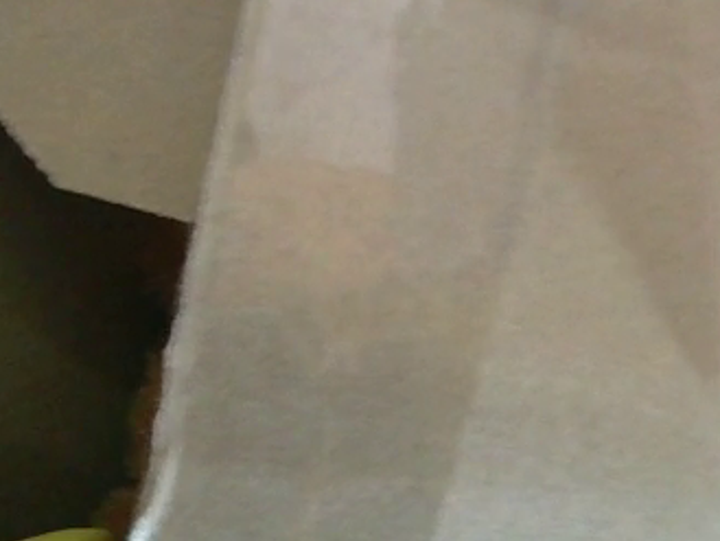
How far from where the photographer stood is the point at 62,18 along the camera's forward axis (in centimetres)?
10.5

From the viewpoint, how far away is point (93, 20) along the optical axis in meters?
0.104

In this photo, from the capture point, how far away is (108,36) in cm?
10.4

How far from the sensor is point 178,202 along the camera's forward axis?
0.105m

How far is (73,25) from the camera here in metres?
0.105

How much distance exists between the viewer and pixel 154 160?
10.5 cm

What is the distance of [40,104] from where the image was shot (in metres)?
0.108

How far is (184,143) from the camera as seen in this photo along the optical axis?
0.103 meters
